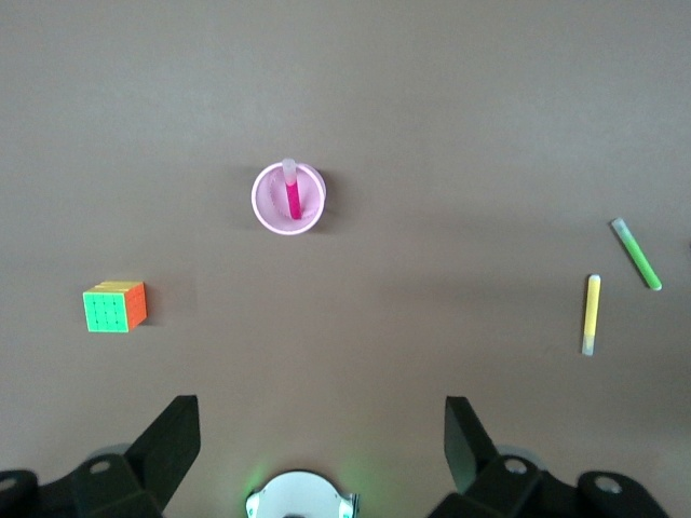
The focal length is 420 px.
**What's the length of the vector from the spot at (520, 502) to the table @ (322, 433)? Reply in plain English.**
Estimated: 666 mm.

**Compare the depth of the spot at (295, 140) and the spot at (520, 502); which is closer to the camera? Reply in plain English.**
The nearer one is the spot at (520, 502).

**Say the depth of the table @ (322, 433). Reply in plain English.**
Maybe 708 mm.

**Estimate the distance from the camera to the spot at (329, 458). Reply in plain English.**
Its depth is about 720 mm.

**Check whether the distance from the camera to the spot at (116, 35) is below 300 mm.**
nope

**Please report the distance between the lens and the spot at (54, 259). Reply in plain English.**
Roughly 639 mm.

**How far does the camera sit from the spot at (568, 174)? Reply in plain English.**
605 mm from the camera.

